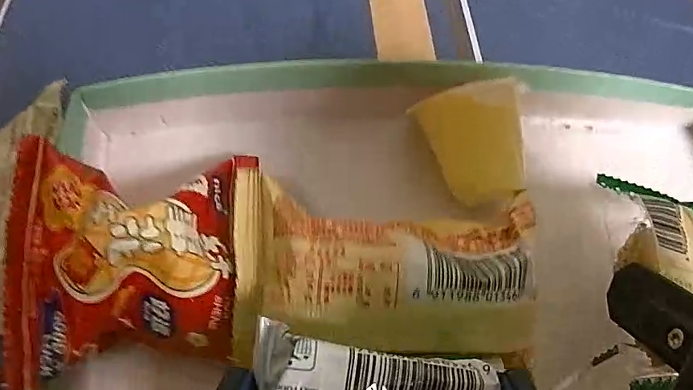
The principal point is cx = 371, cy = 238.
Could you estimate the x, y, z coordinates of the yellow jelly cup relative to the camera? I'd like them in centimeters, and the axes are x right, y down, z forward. (3.5, -3.4, 16.2)
